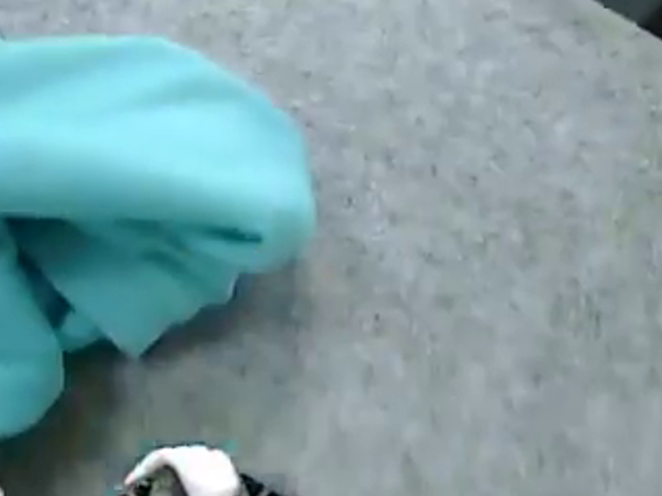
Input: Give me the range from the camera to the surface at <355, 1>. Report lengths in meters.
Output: Looks like 0.348 m.
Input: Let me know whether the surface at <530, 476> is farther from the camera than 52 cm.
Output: Nope
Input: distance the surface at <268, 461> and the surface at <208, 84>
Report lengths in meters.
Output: Roughly 0.098 m.
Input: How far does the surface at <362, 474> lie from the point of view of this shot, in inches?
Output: 9.4 in or so.
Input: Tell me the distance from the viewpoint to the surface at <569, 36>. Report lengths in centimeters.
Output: The camera is 35.9 cm from the surface at <569, 36>.
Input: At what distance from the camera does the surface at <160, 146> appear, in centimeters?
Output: The depth is 21.9 cm.
